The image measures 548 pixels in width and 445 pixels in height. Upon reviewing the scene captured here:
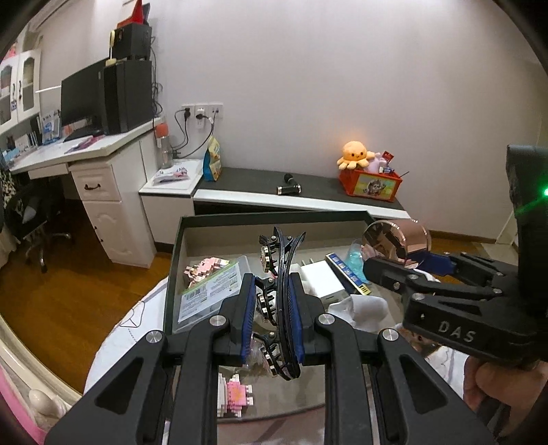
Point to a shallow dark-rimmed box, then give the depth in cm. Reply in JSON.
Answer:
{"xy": [274, 216], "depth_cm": 28.7}

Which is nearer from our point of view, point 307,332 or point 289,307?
point 307,332

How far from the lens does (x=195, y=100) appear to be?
0.989 metres

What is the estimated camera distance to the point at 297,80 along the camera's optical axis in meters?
0.927

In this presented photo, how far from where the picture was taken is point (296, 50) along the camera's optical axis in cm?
81.6

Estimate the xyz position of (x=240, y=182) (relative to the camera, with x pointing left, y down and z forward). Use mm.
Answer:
(151, -225, 1099)

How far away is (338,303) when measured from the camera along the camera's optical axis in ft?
0.698

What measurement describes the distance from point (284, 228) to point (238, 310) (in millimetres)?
216

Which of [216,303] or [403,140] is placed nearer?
[216,303]

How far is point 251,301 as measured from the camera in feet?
0.321

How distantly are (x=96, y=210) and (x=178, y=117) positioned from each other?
68.9 centimetres

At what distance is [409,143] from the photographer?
1.096 metres

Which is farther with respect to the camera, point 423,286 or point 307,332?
point 423,286

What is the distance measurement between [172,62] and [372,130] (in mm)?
1239

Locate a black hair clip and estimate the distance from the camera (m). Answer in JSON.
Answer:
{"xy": [286, 270], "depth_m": 0.117}

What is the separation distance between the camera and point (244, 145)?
116.4cm

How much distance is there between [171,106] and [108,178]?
0.593m

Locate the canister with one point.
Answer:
(387, 241)

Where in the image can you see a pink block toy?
[206,269]

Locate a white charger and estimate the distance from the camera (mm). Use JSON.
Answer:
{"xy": [322, 279], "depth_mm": 240}

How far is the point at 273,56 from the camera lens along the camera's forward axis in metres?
0.843

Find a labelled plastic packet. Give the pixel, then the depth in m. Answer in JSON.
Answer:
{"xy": [209, 294], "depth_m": 0.178}

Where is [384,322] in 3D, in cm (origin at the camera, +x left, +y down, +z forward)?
(-14.5, 12.2, 21.6)
